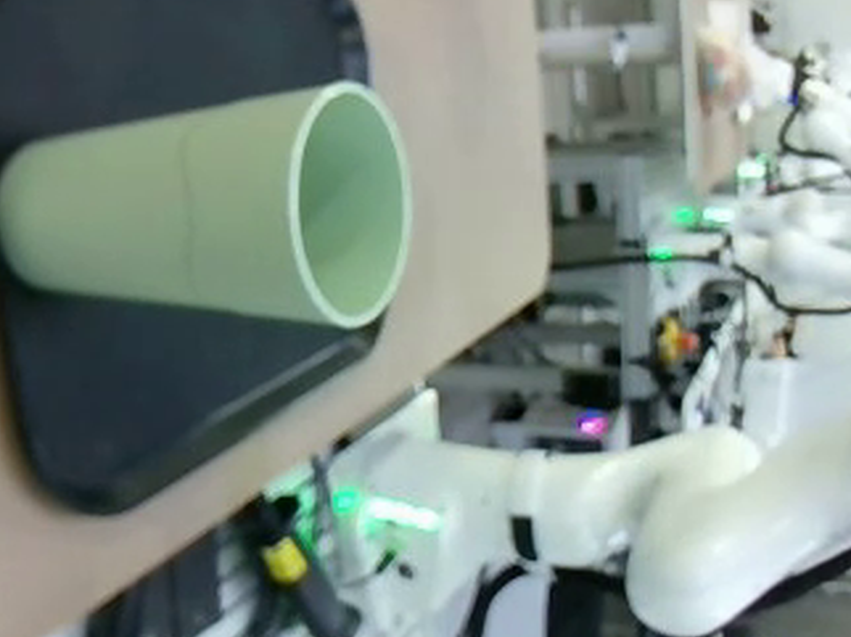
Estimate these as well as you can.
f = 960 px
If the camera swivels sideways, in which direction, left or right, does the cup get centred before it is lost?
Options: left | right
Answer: left
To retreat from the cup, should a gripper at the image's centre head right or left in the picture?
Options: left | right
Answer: right
